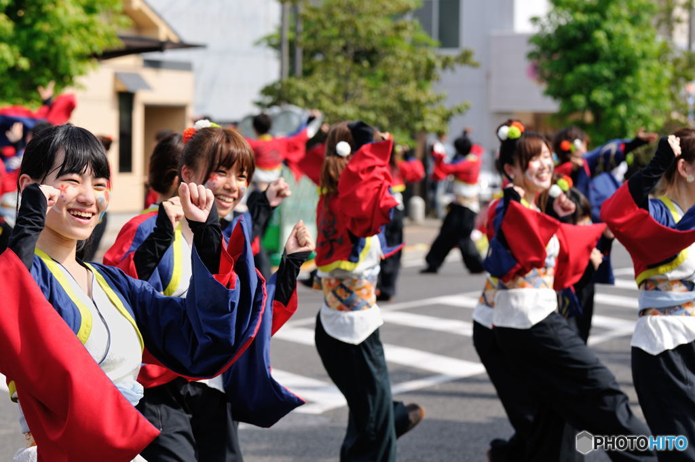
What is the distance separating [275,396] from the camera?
3.52 meters

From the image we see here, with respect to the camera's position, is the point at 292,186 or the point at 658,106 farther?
the point at 658,106

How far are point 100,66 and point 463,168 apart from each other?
1092cm

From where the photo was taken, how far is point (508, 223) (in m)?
4.72

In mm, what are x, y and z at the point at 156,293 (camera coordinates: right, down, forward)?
(-588, 191, 3014)

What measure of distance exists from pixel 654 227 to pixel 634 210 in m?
0.11

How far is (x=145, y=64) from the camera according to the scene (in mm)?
22828

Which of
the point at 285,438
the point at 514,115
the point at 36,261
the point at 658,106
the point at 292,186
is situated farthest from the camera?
the point at 514,115

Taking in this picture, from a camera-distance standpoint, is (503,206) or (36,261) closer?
(36,261)

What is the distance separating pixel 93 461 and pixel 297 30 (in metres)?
15.2

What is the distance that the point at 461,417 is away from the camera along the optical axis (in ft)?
21.0

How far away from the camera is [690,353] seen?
13.7 ft

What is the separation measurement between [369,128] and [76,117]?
16.9 metres

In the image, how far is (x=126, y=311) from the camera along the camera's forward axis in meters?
2.85

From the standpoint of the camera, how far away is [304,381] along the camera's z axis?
288 inches

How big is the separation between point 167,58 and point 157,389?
24.0 metres

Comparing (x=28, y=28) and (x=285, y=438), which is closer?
(x=285, y=438)

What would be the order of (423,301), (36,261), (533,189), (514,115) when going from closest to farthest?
(36,261), (533,189), (423,301), (514,115)

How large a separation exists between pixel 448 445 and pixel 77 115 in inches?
661

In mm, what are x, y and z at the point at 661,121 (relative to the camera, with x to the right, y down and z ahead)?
(6446, -2237, 20109)

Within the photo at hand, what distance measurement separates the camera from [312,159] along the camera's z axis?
718cm

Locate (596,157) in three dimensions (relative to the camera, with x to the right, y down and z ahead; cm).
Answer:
(197, -58, 775)

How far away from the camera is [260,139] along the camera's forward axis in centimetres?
1126
